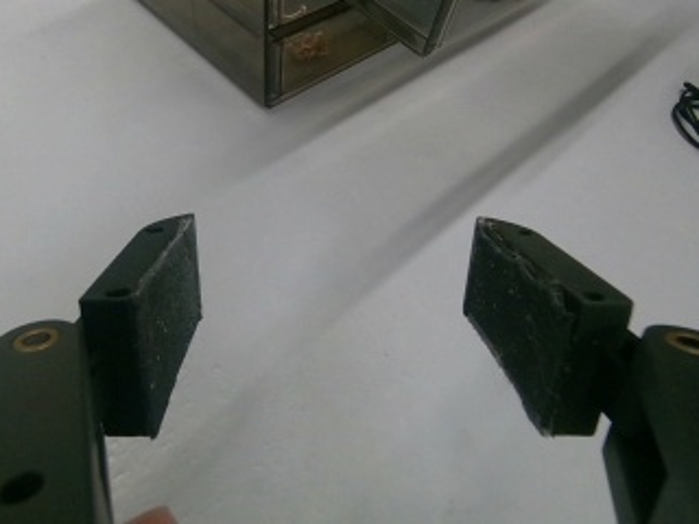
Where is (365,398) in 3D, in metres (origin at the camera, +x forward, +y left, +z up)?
(0.155, -0.005, -0.044)

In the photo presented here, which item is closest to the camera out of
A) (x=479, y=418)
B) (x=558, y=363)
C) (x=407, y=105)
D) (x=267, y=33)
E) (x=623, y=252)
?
(x=558, y=363)

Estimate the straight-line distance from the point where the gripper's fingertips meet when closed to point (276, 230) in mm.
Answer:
81

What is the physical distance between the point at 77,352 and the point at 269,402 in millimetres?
89

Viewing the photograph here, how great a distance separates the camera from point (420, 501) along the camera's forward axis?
14.1 centimetres

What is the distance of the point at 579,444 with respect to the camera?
159 mm

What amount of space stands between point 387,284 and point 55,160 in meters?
0.145

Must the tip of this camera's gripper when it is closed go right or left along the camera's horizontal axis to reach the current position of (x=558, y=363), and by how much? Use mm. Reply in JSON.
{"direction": "right", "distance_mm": 40}

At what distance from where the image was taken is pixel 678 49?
0.978 feet

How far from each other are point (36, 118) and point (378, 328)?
17.3cm

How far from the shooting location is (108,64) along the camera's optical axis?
0.220m

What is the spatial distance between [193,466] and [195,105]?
15.6 cm

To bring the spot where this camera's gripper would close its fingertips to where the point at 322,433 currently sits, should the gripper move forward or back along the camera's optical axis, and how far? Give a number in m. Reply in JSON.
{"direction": "forward", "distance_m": 0.039}

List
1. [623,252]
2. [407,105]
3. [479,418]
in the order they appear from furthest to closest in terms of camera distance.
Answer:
[407,105], [623,252], [479,418]

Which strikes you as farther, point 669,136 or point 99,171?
point 669,136

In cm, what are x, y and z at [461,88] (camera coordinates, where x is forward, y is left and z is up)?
(24.9, -5.7, 8.9)

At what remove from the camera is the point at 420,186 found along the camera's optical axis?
20.9 cm

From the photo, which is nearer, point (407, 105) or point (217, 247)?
point (217, 247)

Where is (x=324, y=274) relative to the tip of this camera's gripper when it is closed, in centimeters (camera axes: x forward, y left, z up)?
(7.0, 0.4, -0.9)

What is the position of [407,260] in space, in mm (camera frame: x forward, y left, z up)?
(187, -22, 0)

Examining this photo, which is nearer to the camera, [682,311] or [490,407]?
[490,407]

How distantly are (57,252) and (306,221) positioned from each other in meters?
0.094

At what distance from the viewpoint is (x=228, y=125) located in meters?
0.210

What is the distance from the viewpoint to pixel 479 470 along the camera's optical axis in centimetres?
14.9

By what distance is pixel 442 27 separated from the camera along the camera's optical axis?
5.38 inches

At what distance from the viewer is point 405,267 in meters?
0.185

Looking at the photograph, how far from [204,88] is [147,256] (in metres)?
0.163
